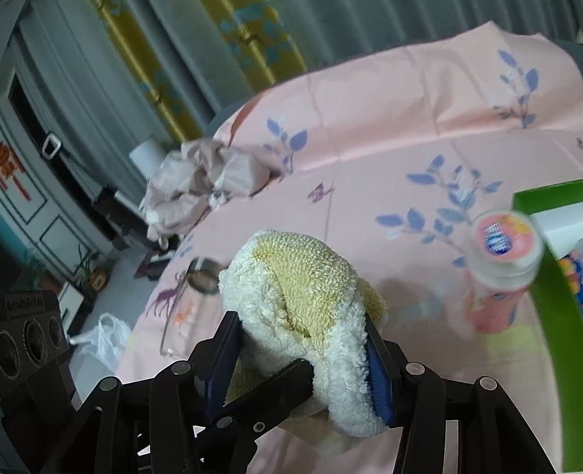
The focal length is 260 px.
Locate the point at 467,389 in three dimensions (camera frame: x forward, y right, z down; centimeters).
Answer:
(6.1, 5.9, 5.0)

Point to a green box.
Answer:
(562, 321)

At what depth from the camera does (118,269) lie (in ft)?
6.014

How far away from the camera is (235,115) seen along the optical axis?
2.010ft

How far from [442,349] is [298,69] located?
102.5cm

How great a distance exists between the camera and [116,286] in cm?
162.5

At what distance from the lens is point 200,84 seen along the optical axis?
89.4 centimetres

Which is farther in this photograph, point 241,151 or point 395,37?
point 395,37

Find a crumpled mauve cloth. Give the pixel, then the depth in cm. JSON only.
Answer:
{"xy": [198, 182], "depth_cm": 61.4}

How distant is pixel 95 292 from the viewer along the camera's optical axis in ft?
5.451

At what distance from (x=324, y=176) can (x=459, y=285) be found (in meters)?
0.360

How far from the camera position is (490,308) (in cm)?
16.1

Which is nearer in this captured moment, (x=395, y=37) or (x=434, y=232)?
(x=434, y=232)

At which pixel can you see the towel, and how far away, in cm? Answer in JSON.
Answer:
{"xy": [300, 292], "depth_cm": 11.1}

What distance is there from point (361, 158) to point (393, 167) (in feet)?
0.308

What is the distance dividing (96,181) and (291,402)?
169.8cm

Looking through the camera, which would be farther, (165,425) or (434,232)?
(434,232)

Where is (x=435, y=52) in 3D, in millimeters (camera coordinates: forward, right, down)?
(404, 313, -417)

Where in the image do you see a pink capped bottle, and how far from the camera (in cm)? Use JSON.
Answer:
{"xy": [498, 267], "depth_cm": 13.0}

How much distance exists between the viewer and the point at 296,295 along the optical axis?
0.111 m

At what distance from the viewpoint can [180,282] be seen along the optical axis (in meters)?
0.473
